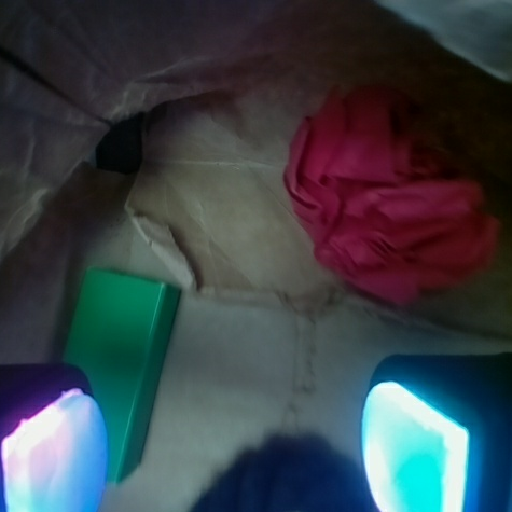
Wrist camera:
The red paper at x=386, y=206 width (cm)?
roughly 5.8 centimeters
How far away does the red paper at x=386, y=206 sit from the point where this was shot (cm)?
roughly 8.8 centimeters
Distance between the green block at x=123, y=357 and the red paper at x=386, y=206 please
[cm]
roughly 8.7 centimeters
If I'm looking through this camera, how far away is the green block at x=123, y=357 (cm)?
roughly 11.0 centimeters
